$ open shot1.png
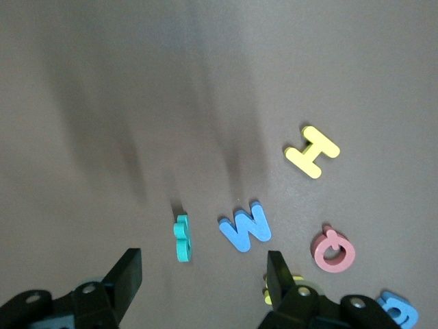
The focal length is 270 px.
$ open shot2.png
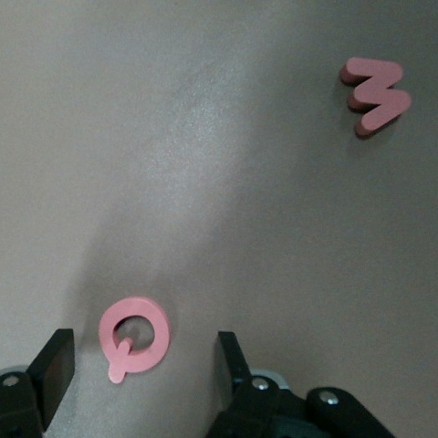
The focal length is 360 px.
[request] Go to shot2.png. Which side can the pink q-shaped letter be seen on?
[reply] Left
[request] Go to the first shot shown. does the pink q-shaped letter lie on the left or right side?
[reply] Right
